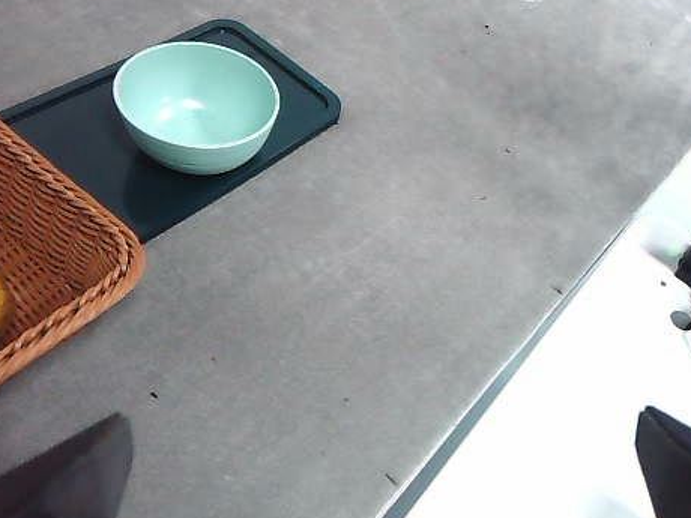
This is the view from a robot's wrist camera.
Checking: how far is the dark plate near x=66, y=144 from the empty mint-green bowl near x=194, y=107? A rough figure will do. Answer in a sentence.

The direct distance between the dark plate near x=66, y=144 and the empty mint-green bowl near x=194, y=107 works out to 11 centimeters.

Where along the depth axis is the empty mint-green bowl near x=194, y=107, counting from the camera? A rough figure will do. Answer in a sentence.

The camera is separated from the empty mint-green bowl near x=194, y=107 by 59 centimeters.

Is it the case that pixel x=114, y=439 is closer to the camera than pixel x=558, y=415? Answer yes or no.

yes

